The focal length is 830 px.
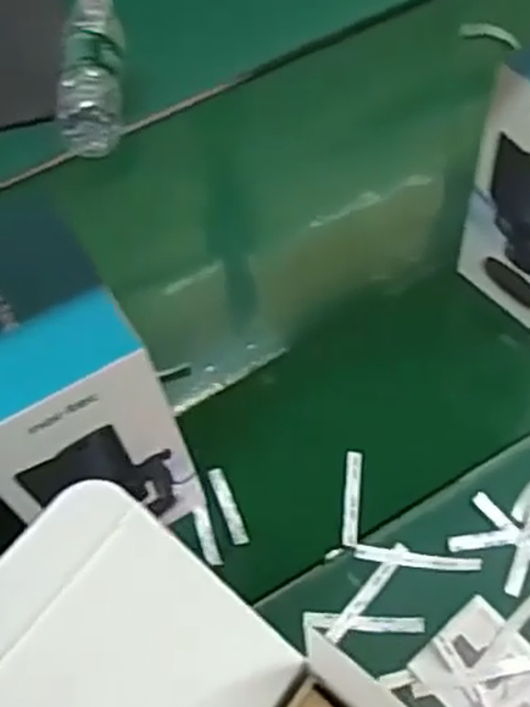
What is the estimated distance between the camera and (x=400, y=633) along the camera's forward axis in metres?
0.591

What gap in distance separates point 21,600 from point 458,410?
0.453 metres

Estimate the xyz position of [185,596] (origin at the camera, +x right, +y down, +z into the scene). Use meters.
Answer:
(-0.032, 0.101, 0.343)

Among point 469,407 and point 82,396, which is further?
point 469,407

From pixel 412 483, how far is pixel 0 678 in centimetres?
41.4

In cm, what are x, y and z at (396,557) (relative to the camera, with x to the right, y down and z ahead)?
(10.0, 15.6, 62.0)

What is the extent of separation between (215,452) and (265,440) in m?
0.043

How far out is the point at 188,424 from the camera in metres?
0.715

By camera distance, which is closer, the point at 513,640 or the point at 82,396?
the point at 82,396

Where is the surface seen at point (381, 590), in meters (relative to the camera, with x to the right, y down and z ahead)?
(0.088, 0.178, 0.610)

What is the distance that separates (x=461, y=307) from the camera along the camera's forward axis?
0.726m

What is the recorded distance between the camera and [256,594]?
620 millimetres

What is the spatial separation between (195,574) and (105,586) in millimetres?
39

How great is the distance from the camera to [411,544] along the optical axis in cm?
62.3

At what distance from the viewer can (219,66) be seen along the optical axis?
50.03 inches

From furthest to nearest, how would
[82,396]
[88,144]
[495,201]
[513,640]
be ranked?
[88,144] → [495,201] → [513,640] → [82,396]

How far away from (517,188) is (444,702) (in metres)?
0.381

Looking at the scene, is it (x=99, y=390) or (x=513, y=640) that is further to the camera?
(x=513, y=640)

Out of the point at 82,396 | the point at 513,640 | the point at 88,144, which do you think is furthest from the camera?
the point at 88,144

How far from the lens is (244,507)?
26.07 inches

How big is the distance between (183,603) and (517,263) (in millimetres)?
456

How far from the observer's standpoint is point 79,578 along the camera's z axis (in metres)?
0.319

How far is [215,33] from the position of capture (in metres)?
1.248
